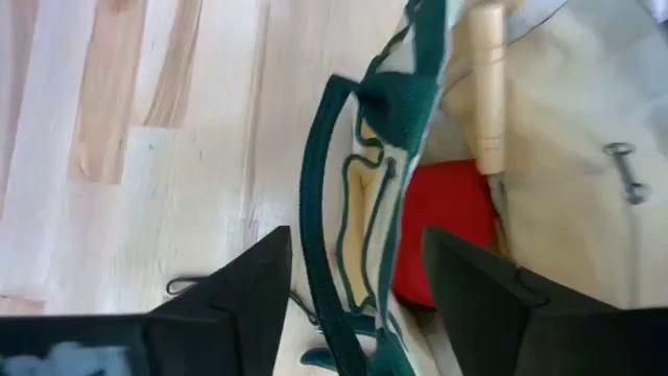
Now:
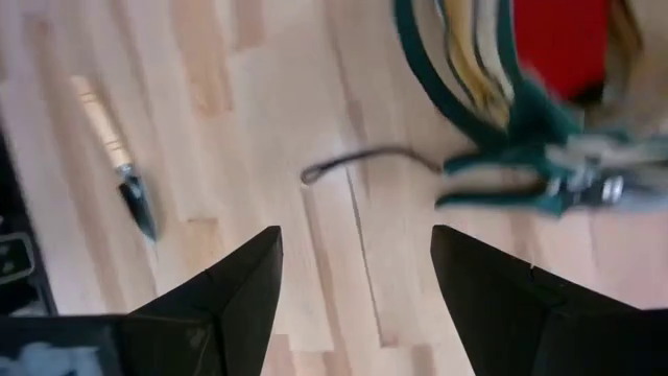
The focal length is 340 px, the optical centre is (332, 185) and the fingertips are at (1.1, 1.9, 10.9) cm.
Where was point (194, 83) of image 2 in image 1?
[82, 141]
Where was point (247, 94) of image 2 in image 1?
[140, 173]
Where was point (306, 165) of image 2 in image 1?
[178, 273]
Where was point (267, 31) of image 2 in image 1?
[185, 118]
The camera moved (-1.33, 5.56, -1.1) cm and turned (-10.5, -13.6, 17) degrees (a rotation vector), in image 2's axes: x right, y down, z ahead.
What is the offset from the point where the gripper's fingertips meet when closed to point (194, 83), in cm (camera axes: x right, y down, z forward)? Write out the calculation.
Match in image 1: (82, 141)
Lens distortion: small
With the camera's turn undone = (82, 141) rotated by (10.5, 13.6, -17) degrees = (175, 143)
Parallax in y = 143 − 83 = 60 px
Pixels from centre = 143 − 185 = -42 px
Depth = (focal length × move down − pixels from centre × move ahead) / parallax = (340 × 5.56 − (-42) × (-1.1)) / 60 = (1890.4 − 46.2) / 60 = 1844.2 / 60 = 30.7 cm
Right of the camera = (x − centre x) × depth / focal length = (194 − 332) × 30.7 / 340 = -12.5 cm
Down from the camera = (y − centre y) × depth / focal length = (83 − 185) × 30.7 / 340 = -9.2 cm
From the fingertips = (right, down, depth) − fingertips = (-12.5, -9.2, 30.7) − (1.1, 1.9, 10.9) = (-13.6, -11.1, 19.8) cm
Between the fingers? no
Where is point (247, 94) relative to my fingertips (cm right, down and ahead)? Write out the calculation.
Match in image 1: (140, 173)
Lens distortion: small
With the camera's turn undone = (140, 173) rotated by (10.5, 13.6, -17) degrees = (229, 155)
Parallax in y = 155 − 94 = 61 px
Pixels from centre = 155 − 185 = -30 px
Depth = (focal length × move down − pixels from centre × move ahead) / parallax = (340 × 5.56 − (-30) × (-1.1)) / 61 = (1890.4 − 33) / 61 = 1857.4 / 61 = 30.4 cm
Right of the camera = (x − centre x) × depth / focal length = (247 − 332) × 30.4 / 340 = -7.6 cm
Down from the camera = (y − centre y) × depth / focal length = (94 − 185) × 30.4 / 340 = -8.1 cm
From the fingertips = (right, down, depth) − fingertips = (-7.6, -8.1, 30.4) − (1.1, 1.9, 10.9) = (-8.7, -10.0, 19.5) cm
Between the fingers? no
